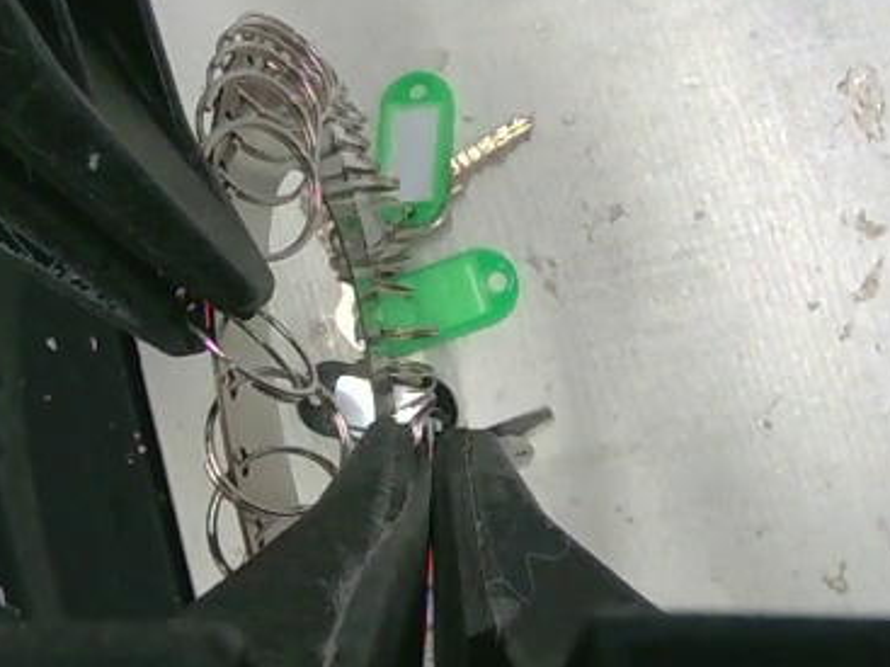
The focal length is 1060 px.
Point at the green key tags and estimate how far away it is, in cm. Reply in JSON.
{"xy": [437, 301], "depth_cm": 30.6}
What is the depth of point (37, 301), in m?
0.334
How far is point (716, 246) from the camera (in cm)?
29.4
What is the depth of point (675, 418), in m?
0.291
